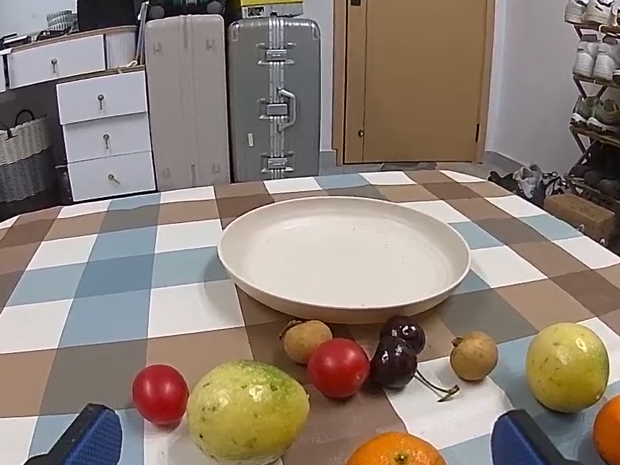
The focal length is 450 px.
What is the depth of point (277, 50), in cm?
144.8
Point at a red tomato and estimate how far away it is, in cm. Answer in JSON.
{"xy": [158, 387], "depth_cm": 20.3}
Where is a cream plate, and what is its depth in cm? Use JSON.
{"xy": [335, 260], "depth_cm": 36.5}
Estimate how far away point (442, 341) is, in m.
0.275
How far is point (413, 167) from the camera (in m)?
2.256
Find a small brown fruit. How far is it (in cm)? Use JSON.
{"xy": [475, 351], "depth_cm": 23.0}
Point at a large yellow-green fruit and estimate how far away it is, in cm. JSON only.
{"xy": [246, 409], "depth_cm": 16.9}
